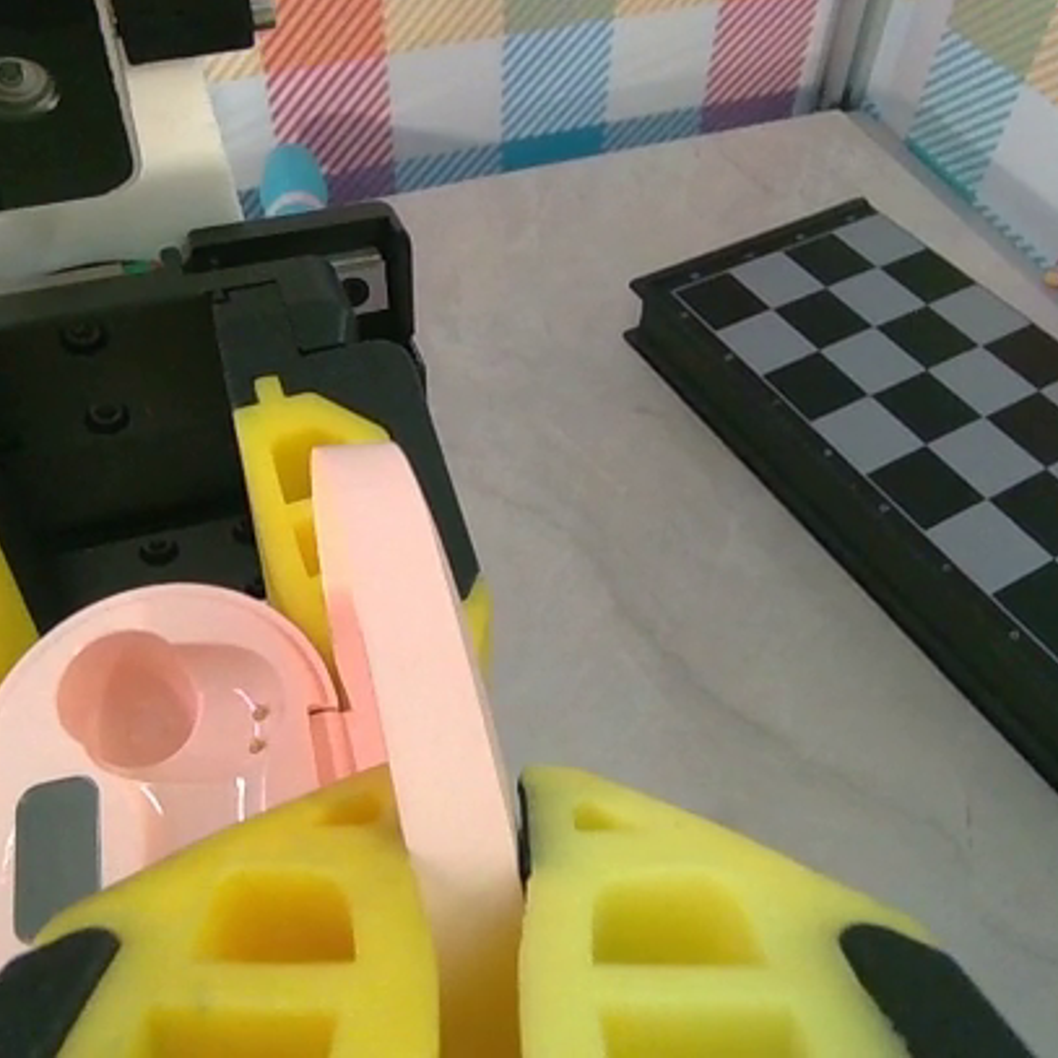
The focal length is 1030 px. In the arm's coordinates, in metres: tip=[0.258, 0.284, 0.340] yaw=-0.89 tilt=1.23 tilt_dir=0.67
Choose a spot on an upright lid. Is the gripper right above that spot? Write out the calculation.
Upright lid: at (396, 593)
Where the gripper would land: (477, 822)
Error right in the picture ≈ -0.007 m
Error up in the picture ≈ 0.008 m
Picture right, in the arm's axes = (cos(yaw), sin(yaw)) = (cos(-0.89), sin(-0.89)) = (0.629, -0.777)
Picture up, in the arm's axes = (-sin(yaw), cos(yaw)) = (0.777, 0.629)
Move = error right · picture right + error up · picture up = -0.007 · (0.629, -0.777) + 0.008 · (0.777, 0.629) = (0.002, 0.010) m
Target = tip + move = (0.258, 0.284) + (0.002, 0.010) = (0.260, 0.294) m
Length of the move = √(0.002² + 0.010²) = 0.010 m
Lined up (within 0.02 m)? 0.010 < 0.02, so yes
